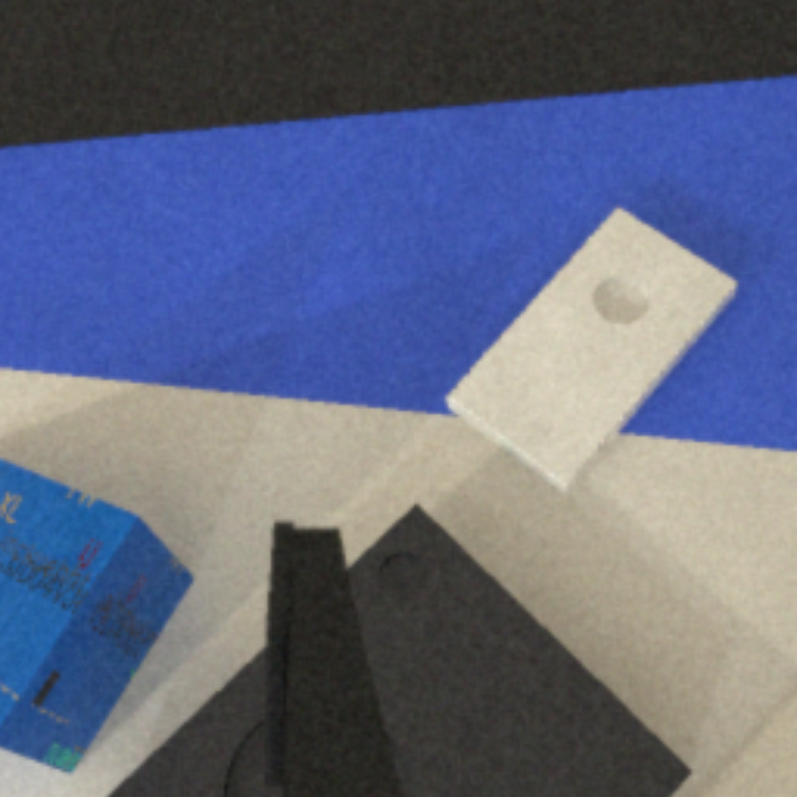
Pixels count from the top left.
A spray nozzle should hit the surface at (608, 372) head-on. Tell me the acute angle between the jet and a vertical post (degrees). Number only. 0
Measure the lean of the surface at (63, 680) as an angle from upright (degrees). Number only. 0
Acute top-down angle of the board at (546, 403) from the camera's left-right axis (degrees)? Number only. 49
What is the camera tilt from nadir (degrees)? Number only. 23
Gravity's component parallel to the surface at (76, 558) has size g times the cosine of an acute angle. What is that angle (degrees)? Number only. 55
